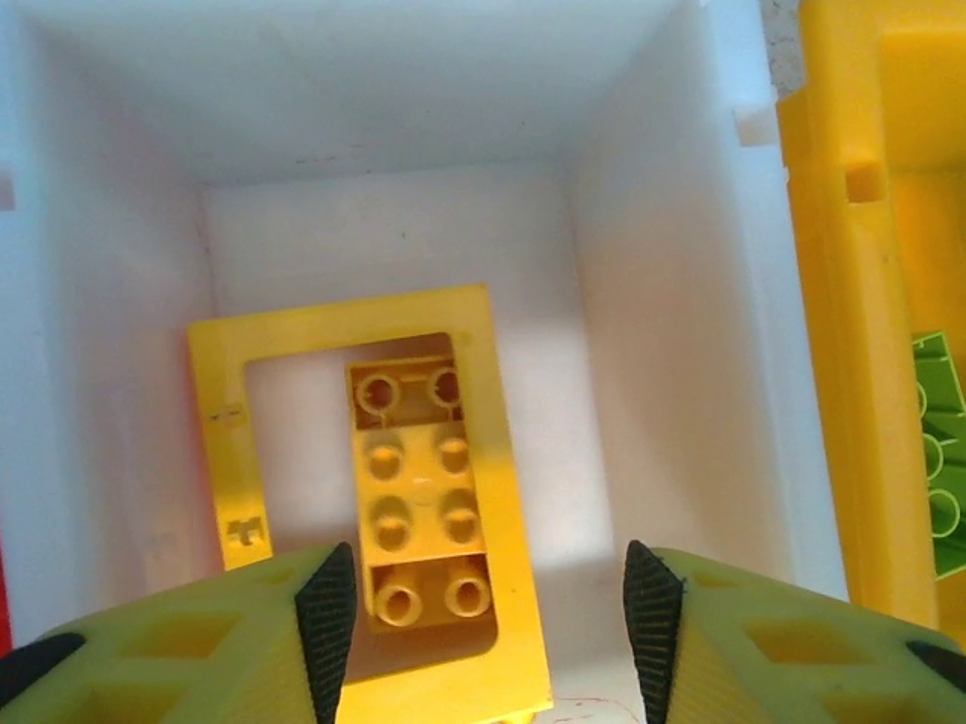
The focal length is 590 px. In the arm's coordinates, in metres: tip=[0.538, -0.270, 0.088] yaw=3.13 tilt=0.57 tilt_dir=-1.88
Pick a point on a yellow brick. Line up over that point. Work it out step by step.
Yellow brick: pixel (415, 498)
Where the gripper would land: (459, 528)
Error right in the picture ≈ -0.009 m
Error up in the picture ≈ 0.006 m
Picture right, in the arm's axes = (cos(yaw), sin(yaw)) = (cos(3.13), sin(3.13)) = (-1.000, 0.012)
Picture up, in the arm's axes = (-sin(yaw), cos(yaw)) = (-0.012, -1.000)
Move = error right * picture right + error up * picture up = -0.009 * (-1.000, 0.012) + 0.006 * (-0.012, -1.000) = (0.009, -0.006) m
New position = tip + move = (0.538, -0.270) + (0.009, -0.006) = (0.547, -0.276) m
Distance to move = sqrt(0.009^2 + (-0.006)^2) = 0.011 m
Already lined up (within 0.02 m)? 0.011 < 0.02, so yes
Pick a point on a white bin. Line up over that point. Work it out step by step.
White bin: pixel (664, 303)
Where the gripper would land: (459, 528)
Error right in the picture ≈ 0.039 m
Error up in the picture ≈ 0.047 m
Picture right, in the arm's axes = (cos(yaw), sin(yaw)) = (cos(3.13), sin(3.13)) = (-1.000, 0.012)
Picture up, in the arm's axes = (-sin(yaw), cos(yaw)) = (-0.012, -1.000)
Move = error right * picture right + error up * picture up = 0.039 * (-1.000, 0.012) + 0.047 * (-0.012, -1.000) = (-0.040, -0.047) m
New position = tip + move = (0.538, -0.270) + (-0.040, -0.047) = (0.498, -0.317) m
Distance to move = sqrt((-0.040)^2 + (-0.047)^2) = 0.062 m
Already lined up (within 0.02 m)? 0.062 >= 0.02, so no
